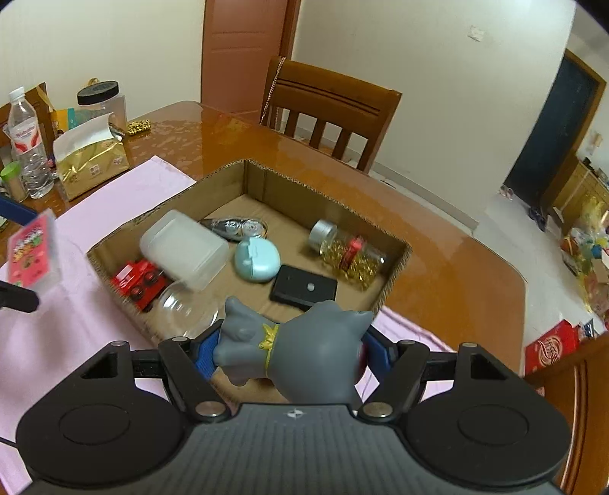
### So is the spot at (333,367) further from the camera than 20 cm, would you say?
Nope

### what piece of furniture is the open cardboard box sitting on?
a wooden table

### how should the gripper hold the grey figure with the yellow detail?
gently, around its body

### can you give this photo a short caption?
gripper over a box of odds and ends

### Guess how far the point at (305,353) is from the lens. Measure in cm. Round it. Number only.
11

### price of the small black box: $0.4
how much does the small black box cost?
$0.4

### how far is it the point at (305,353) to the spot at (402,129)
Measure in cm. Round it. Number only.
202

